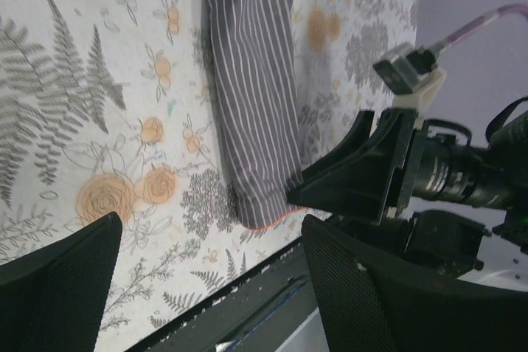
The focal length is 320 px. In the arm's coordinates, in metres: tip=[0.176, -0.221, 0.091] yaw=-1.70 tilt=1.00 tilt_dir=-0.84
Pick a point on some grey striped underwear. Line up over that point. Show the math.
Grey striped underwear: pixel (251, 27)
Where the gripper would land: (120, 189)
Offset right in the image ~ 0.114 m
Offset up in the image ~ 0.119 m
Image right, in the arm's axes = (cos(yaw), sin(yaw)) = (cos(-1.70), sin(-1.70)) = (-0.129, -0.992)
Image up, in the arm's axes = (-sin(yaw), cos(yaw)) = (0.992, -0.129)
Move = offset right * image right + offset up * image up = 0.114 * (-0.129, -0.992) + 0.119 * (0.992, -0.129) = (0.103, -0.128) m
Target = tip + move = (0.176, -0.221) + (0.103, -0.128) = (0.279, -0.349) m
Length of the move = sqrt(0.103**2 + (-0.128)**2) = 0.164 m
Lined up before moving (within 0.02 m)? 0.164 >= 0.02, so no
